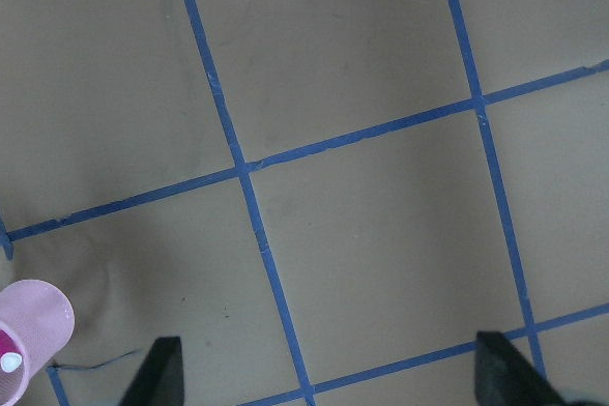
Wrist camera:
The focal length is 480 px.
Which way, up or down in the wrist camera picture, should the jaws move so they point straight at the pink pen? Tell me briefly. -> Down, in the image.
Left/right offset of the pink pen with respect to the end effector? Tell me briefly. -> Estimate: 23.2 cm to the left.
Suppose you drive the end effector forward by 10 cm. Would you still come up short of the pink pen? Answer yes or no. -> yes
